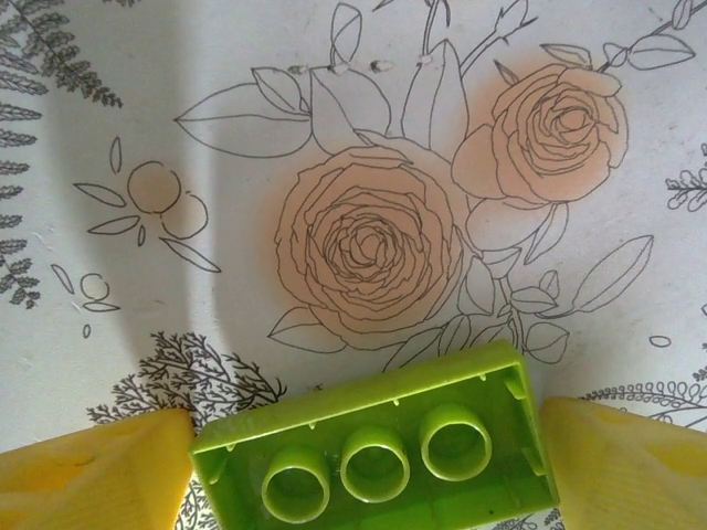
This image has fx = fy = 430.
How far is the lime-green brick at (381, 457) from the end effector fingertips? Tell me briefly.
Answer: Roughly 0.4 inches.
